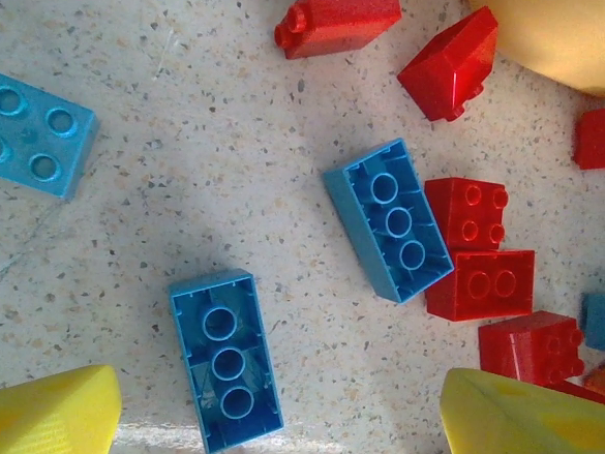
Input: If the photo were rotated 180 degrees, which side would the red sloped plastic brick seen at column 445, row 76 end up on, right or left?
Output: left
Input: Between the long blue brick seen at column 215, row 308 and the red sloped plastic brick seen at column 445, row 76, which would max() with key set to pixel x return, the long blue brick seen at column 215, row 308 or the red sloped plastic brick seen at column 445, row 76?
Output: the red sloped plastic brick
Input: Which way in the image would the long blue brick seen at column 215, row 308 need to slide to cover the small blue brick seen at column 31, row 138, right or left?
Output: left
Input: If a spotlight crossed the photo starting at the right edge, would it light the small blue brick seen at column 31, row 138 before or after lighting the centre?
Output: after
